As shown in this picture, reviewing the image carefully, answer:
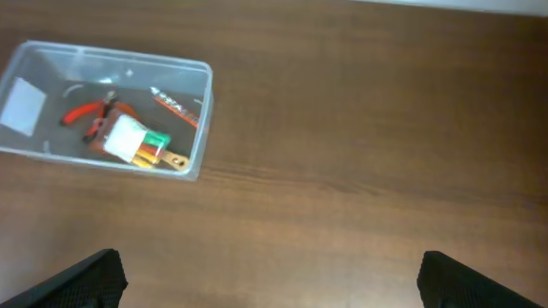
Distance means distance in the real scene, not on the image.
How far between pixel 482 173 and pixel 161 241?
57.3 cm

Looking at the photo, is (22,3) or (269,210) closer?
(269,210)

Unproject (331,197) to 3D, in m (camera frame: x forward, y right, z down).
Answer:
(0.535, 0.098, 0.075)

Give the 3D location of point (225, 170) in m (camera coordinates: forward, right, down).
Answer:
(0.541, -0.085, 0.028)

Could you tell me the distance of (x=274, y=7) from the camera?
657 mm

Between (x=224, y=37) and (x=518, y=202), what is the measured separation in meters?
0.63

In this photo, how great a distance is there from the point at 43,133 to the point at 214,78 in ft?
1.07

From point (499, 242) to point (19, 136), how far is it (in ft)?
2.70

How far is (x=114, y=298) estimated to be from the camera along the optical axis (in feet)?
0.30

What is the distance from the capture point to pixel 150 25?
62.8 centimetres

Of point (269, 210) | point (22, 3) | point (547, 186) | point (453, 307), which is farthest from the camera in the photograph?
point (22, 3)

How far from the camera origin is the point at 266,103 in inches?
23.01

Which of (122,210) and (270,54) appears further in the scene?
(270,54)

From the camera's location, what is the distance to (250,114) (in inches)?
22.64

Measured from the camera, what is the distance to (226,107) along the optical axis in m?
0.58

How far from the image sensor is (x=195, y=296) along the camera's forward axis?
1.567 ft

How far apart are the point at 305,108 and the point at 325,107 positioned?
0.04 m

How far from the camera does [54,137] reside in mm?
545

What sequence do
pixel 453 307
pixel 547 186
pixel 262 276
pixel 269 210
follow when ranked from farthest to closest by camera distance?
1. pixel 547 186
2. pixel 269 210
3. pixel 262 276
4. pixel 453 307

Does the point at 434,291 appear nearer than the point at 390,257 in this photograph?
Yes

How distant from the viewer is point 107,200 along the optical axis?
1.693 ft

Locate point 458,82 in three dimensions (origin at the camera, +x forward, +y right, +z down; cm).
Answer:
(61.7, 36.8, -14.2)

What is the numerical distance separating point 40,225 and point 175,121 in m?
0.28
